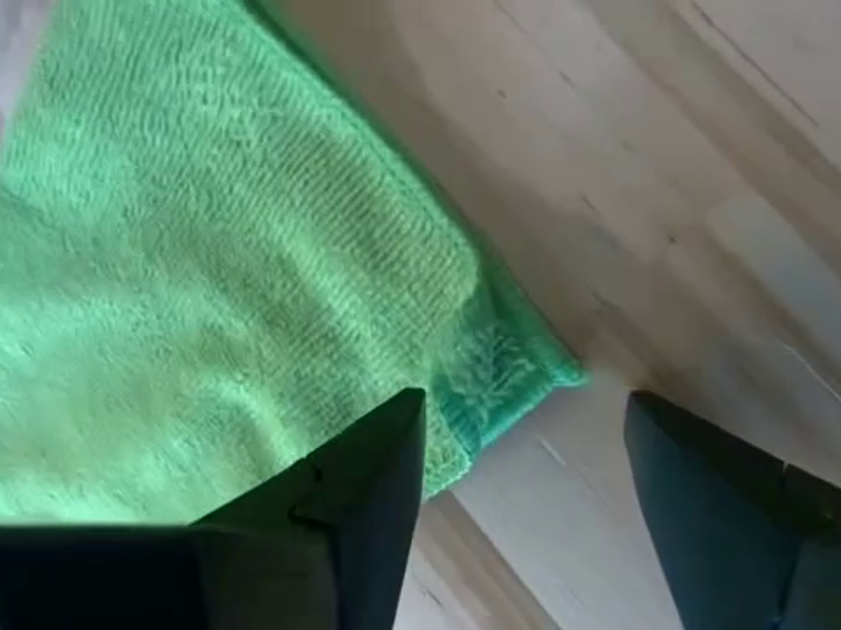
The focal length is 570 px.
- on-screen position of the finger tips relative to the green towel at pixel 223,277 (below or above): below
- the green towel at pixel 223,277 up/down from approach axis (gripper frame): up 2.0 centimetres
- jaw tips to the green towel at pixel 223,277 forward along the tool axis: 3.0 centimetres
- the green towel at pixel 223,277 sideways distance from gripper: left 7.1 centimetres
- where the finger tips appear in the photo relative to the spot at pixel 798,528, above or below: above
